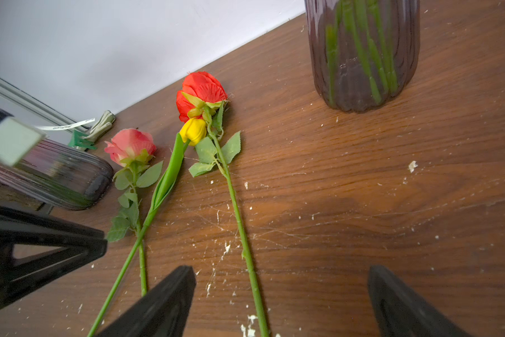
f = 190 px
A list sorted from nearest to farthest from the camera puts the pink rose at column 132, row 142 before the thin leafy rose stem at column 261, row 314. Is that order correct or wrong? Wrong
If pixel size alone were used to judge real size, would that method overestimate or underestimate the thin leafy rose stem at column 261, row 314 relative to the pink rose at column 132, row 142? Overestimate
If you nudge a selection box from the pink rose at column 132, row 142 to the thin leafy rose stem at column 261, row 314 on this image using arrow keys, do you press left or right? Right
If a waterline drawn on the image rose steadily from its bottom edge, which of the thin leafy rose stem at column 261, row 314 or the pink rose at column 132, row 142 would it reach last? The pink rose
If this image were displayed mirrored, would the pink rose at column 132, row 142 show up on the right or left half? Right
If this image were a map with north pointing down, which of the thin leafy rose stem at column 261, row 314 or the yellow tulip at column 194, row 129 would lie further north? The thin leafy rose stem
